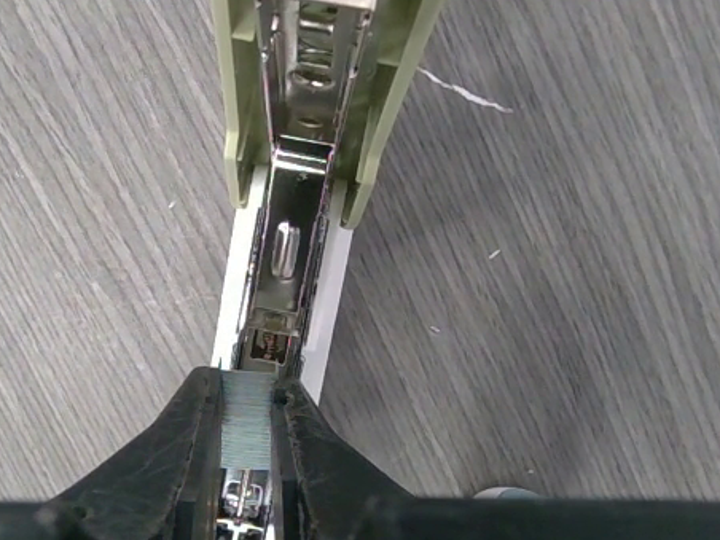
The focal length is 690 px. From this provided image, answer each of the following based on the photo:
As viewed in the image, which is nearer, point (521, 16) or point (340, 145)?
point (340, 145)

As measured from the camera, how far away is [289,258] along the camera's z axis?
14.7 centimetres

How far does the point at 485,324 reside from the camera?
18.9cm

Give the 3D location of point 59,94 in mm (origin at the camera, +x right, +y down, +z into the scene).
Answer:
(-79, -46, 174)

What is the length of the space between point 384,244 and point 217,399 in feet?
0.249

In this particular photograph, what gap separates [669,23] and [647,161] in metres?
0.033

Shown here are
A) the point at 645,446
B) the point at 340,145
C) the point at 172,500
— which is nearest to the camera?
the point at 172,500

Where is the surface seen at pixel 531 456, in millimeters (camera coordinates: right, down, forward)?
(46, 51, 195)

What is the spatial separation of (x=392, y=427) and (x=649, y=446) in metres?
0.069

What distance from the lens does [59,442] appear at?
0.186 metres

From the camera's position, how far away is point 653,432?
19.6cm

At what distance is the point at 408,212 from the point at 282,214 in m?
0.051

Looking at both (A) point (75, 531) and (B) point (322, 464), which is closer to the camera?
(A) point (75, 531)

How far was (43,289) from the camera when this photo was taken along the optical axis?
0.180 metres

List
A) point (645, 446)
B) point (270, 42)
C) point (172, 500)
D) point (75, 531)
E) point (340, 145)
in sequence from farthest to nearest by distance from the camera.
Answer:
point (645, 446)
point (340, 145)
point (270, 42)
point (172, 500)
point (75, 531)

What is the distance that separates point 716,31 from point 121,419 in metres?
0.182

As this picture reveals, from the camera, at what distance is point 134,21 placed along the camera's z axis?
17.3 cm

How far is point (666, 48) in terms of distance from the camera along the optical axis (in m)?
0.183

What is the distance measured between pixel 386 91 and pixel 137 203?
9.2cm

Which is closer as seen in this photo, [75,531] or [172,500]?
[75,531]

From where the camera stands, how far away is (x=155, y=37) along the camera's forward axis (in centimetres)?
17.4

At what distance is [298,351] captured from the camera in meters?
0.157

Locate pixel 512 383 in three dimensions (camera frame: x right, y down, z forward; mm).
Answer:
(40, 31, 191)
